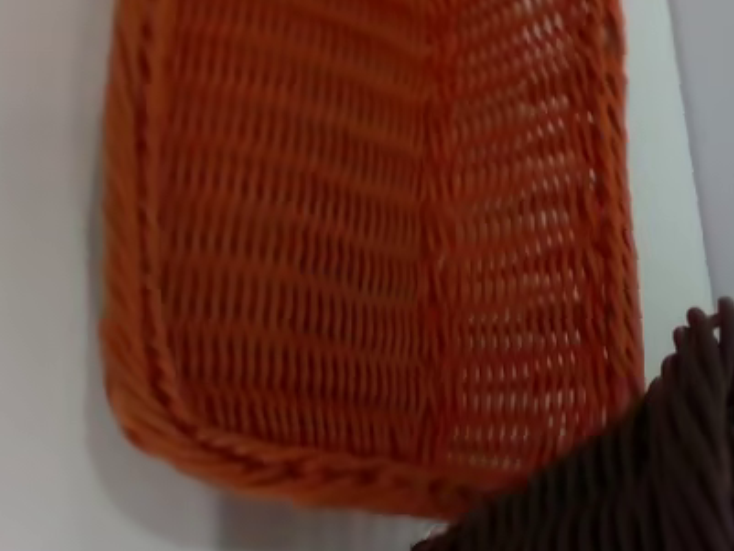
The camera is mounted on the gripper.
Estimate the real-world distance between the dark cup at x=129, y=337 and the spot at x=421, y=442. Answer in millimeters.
I don't see any dark cup in this image.
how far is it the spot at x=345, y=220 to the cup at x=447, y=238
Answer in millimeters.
I don't see any cup in this image.
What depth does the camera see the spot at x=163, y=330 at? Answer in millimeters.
Depth: 293 mm.
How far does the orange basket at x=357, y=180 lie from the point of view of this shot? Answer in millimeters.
Approximately 449 mm.
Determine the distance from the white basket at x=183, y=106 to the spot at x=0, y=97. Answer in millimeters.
I can't answer that: there isn't a white basket in the photo.
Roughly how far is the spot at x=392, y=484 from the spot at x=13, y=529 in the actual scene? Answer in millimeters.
About 120 mm.
